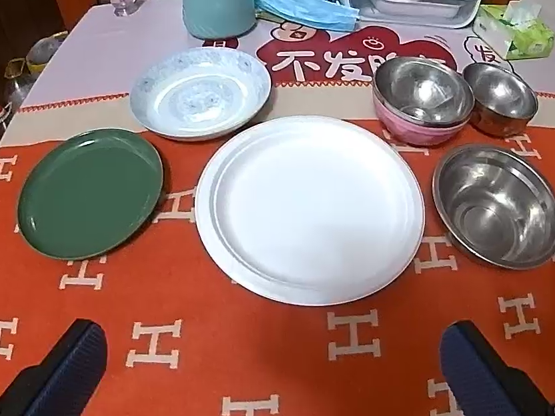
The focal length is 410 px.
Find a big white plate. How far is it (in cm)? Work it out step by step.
Location: (310, 209)
Edge pixels: (193, 211), (424, 211)
Apparent size = 424 - 193 = 231 px
True size ≈ 22.6 cm
Distance = focal length * true size / apparent size = 410 * 22.6 / 231 = 40.1 cm
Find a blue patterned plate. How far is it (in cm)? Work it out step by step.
Location: (200, 93)
Edge pixels: (129, 107), (271, 79)
Apparent size = sqrt((271 - 129)^2 + (107 - 79)^2) = 145 px
True size ≈ 17.9 cm
Distance = focal length * true size / apparent size = 410 * 17.9 / 145 = 50.6 cm
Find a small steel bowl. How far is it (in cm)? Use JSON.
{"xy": [502, 98], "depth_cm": 46.5}
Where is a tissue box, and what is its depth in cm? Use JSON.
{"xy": [515, 29], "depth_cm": 54.3}
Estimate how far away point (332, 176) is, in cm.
43.1
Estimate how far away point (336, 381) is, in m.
0.313
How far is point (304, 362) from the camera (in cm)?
32.3
